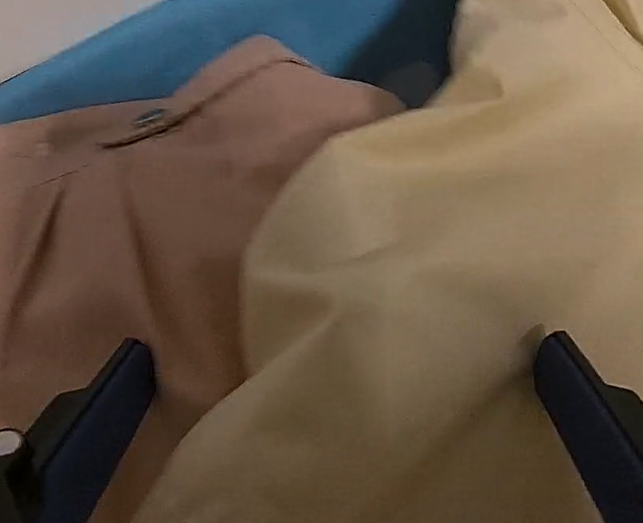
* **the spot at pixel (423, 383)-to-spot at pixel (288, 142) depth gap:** 5 cm
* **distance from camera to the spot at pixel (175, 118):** 19 cm
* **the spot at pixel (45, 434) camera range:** 8 cm
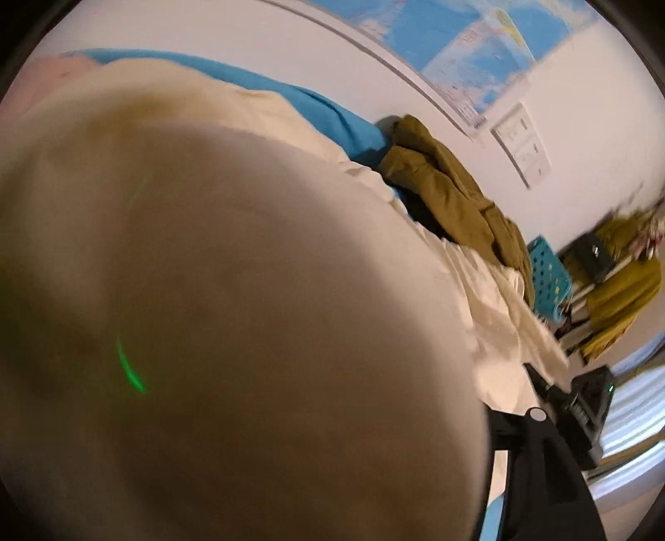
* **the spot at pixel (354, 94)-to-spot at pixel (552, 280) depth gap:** 34 cm
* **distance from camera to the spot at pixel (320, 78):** 24 cm
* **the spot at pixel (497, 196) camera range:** 47 cm
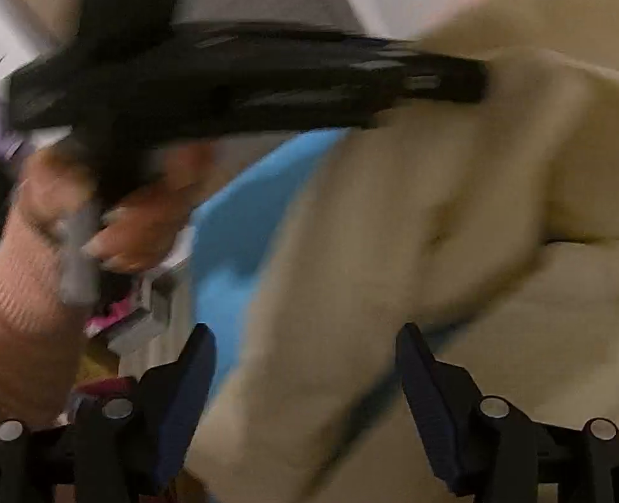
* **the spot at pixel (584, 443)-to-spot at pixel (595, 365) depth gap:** 5 cm
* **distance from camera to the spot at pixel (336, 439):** 16 cm
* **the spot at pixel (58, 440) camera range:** 7 cm
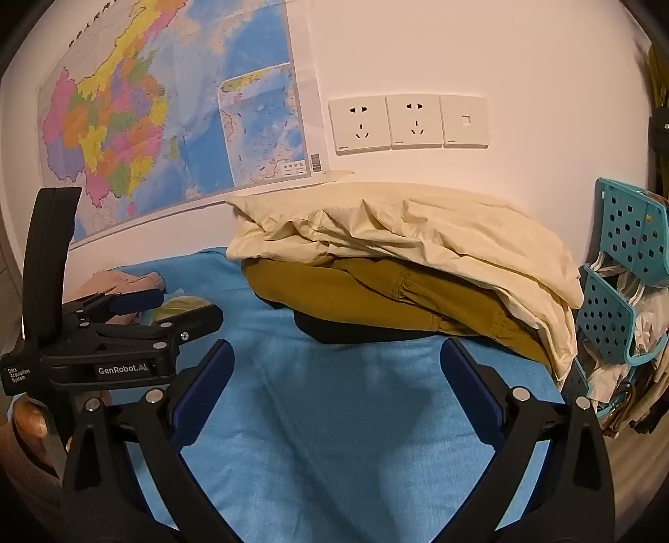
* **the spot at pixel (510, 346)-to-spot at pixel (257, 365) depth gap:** 6 cm
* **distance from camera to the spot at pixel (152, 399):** 6 cm
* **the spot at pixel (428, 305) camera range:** 25 cm
